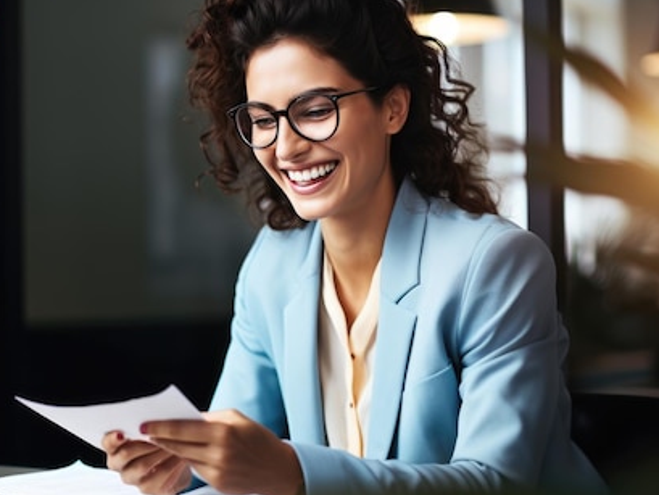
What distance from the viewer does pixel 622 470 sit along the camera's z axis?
0.33 m

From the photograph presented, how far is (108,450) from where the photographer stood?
51.9 inches

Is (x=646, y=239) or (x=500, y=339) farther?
(x=500, y=339)

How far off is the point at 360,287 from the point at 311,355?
5.4 inches

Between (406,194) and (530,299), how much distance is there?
27 centimetres

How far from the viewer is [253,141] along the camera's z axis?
174cm

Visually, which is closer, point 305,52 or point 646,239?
point 646,239

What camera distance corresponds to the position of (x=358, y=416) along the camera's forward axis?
5.69 feet

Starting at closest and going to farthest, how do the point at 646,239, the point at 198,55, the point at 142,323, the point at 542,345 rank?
1. the point at 646,239
2. the point at 542,345
3. the point at 198,55
4. the point at 142,323

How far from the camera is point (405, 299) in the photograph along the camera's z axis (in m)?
1.65

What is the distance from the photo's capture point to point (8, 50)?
390cm

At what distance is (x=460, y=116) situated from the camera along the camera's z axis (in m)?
1.94

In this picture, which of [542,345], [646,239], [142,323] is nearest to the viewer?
[646,239]

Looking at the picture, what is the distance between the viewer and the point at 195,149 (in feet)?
21.2

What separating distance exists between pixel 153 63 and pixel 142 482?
5.23 m

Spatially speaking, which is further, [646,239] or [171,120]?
[171,120]

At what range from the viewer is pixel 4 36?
12.9 feet

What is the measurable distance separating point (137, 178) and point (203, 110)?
4417 millimetres

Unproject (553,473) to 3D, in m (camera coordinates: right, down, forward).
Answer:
(0.28, 0.28, 1.55)

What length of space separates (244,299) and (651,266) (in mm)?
1584

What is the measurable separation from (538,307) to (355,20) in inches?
19.0

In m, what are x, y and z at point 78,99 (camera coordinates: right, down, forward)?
(-1.25, -0.74, 6.15)

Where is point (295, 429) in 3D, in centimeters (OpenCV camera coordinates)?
(-5, 26, 175)
